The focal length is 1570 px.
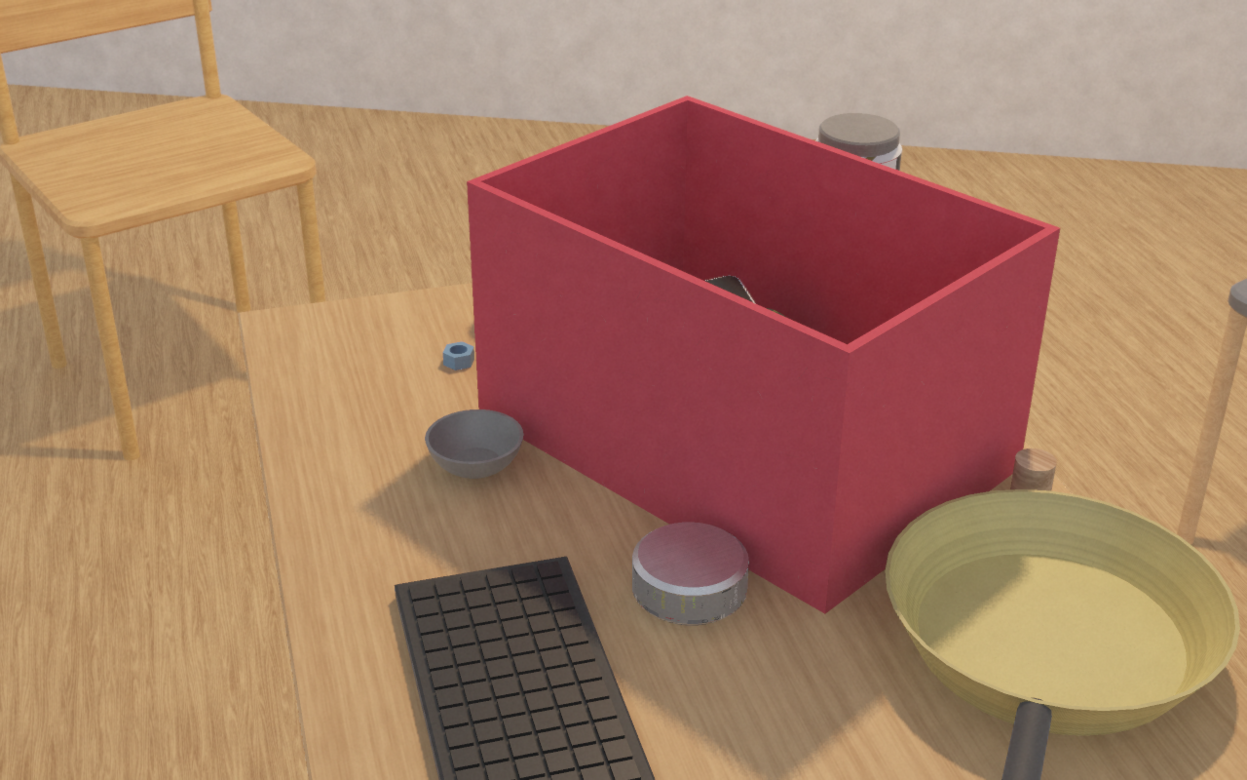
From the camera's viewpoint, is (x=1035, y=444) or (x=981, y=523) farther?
(x=1035, y=444)

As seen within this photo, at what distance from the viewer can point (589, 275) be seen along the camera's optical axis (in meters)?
1.186

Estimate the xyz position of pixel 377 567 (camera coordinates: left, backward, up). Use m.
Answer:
(0.185, -1.186, -0.134)

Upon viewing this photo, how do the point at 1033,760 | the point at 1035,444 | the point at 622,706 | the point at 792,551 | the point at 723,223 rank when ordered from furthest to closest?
the point at 1035,444 → the point at 723,223 → the point at 792,551 → the point at 622,706 → the point at 1033,760

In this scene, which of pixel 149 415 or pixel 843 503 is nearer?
pixel 843 503

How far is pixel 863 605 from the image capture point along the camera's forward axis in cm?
115.1

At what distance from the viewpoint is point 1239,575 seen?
2495 mm

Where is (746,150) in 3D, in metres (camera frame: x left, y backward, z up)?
(-0.107, -1.372, 0.209)

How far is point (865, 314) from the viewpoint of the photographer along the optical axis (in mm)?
1346

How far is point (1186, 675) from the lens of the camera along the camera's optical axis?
1.081 m

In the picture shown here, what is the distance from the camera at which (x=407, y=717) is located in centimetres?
105.1

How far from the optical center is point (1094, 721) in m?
1.012

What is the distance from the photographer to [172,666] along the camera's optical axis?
2305 millimetres

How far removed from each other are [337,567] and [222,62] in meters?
3.223

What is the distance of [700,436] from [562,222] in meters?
0.192

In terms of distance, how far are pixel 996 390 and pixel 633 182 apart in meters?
0.377

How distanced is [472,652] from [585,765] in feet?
0.432
